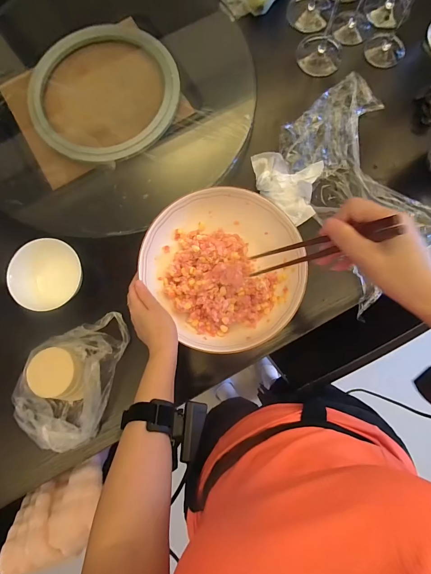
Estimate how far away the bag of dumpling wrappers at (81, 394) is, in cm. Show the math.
Edges: (108, 313), (60, 453)
Physical span ≈ 24.8 cm
Span in pixels = √((108 - 60)² + (453 - 313)²) = 148 px
Focal length ≈ 290 px
Depth = focal length · physical span / span in pixels = 290 · 24.8 / 148 = 48.6 cm
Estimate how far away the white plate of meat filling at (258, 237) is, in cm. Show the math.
Edges: (137, 269), (308, 269)
Physical span ≈ 28.2 cm
Span in pixels = 308 - 137 = 171 px
Depth = focal length · physical span / span in pixels = 290 · 28.2 / 171 = 47.8 cm
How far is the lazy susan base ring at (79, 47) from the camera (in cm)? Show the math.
Edges: (27, 93), (180, 93)
Physical span ≈ 30.1 cm
Span in pixels = 180 - 27 = 153 px
Depth = focal length · physical span / span in pixels = 290 · 30.1 / 153 = 57.1 cm
